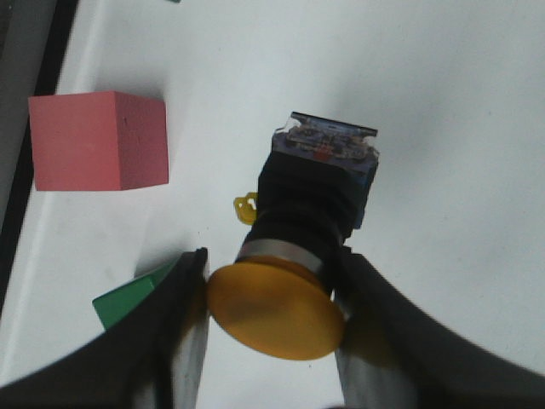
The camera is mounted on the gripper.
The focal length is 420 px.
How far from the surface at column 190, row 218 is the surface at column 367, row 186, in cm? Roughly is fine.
around 19 centimeters

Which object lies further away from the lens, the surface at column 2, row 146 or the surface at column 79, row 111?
the surface at column 2, row 146

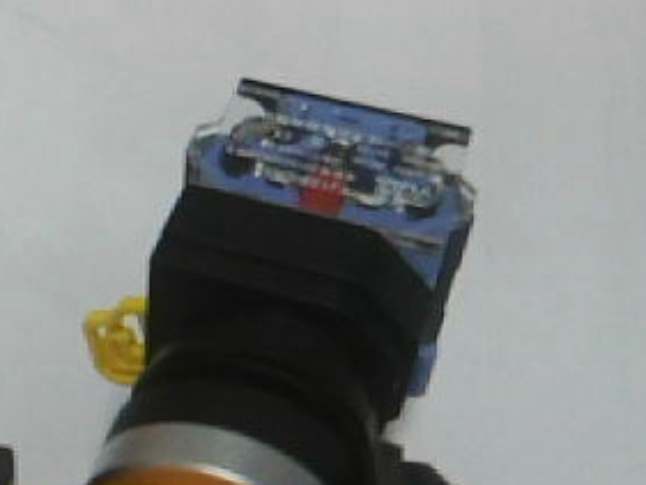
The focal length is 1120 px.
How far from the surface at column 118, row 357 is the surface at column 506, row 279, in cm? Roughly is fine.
around 7 centimeters

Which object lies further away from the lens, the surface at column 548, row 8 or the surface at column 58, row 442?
the surface at column 548, row 8

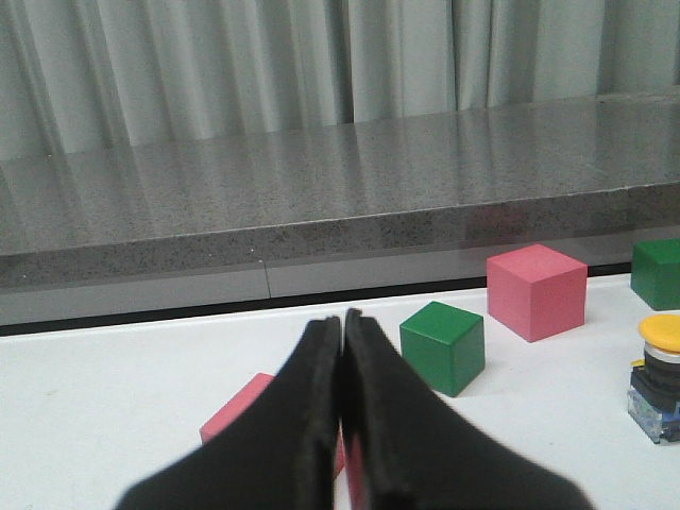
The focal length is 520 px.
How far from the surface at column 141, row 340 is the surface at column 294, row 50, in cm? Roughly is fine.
around 77 centimeters

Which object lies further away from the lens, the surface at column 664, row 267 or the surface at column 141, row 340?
the surface at column 141, row 340

